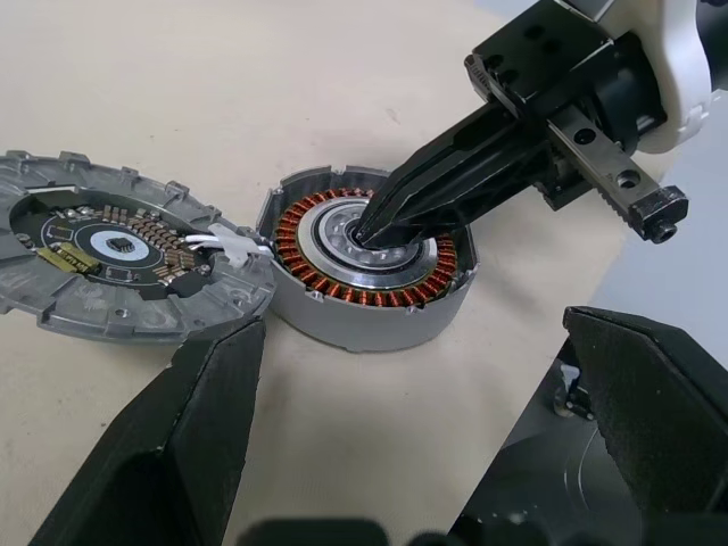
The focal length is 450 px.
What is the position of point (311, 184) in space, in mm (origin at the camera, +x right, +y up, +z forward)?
(-24, 41, 202)

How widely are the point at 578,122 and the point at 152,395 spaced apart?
0.446ft

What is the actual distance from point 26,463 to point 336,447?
89mm

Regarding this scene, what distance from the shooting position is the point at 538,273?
229 millimetres

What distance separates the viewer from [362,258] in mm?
173

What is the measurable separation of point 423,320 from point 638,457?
0.10 m

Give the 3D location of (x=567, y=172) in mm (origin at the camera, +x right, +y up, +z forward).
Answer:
(74, 38, 164)

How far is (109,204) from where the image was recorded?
14.5 cm

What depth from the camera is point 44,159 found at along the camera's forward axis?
0.14 meters

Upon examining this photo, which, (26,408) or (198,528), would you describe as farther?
(26,408)

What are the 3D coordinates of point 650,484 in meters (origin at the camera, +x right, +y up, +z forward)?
(0.046, -0.034, 0.073)

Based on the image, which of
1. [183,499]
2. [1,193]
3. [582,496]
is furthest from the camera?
[582,496]

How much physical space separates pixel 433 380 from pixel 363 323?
1.44 inches

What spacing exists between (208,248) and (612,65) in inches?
5.39

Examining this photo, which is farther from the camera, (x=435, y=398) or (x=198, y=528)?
(x=435, y=398)

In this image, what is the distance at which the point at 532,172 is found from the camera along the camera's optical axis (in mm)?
161

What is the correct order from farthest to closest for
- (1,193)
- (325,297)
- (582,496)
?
(582,496)
(325,297)
(1,193)

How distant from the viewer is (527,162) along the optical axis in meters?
0.16

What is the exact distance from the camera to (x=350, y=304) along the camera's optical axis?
0.16 meters

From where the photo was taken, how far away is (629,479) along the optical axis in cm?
7.8

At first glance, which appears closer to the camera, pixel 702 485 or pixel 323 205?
pixel 702 485

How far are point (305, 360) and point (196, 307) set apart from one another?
55 millimetres

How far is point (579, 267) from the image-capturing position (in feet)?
0.79
